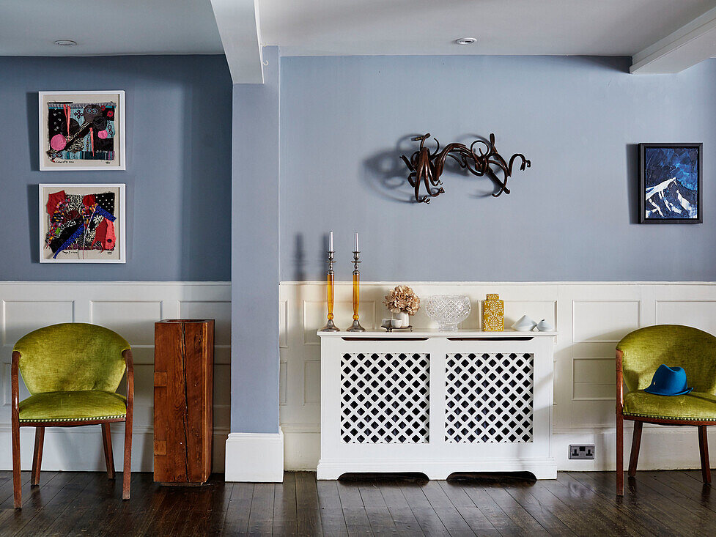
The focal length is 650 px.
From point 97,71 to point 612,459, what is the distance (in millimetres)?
3741

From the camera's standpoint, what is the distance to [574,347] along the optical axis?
381cm

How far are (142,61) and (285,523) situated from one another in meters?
2.68

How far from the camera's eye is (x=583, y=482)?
11.6ft

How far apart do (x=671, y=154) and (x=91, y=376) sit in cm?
351

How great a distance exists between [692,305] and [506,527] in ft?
6.18

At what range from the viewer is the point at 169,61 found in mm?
3800

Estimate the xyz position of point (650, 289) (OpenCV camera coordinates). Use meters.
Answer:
(1.71, 0.12, 3.83)

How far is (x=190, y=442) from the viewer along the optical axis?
3.43 meters

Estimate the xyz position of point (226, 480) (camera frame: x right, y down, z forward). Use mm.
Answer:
(-710, 1145, 3521)

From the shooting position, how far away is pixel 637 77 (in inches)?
151

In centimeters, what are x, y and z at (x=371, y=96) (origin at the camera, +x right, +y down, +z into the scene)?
(8, -100, 379)

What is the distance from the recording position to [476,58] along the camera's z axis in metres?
3.80

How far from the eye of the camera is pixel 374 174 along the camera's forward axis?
378cm

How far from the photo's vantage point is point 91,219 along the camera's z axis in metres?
3.75

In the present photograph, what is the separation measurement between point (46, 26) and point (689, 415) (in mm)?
3745

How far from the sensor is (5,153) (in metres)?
3.79

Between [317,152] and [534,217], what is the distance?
1316mm
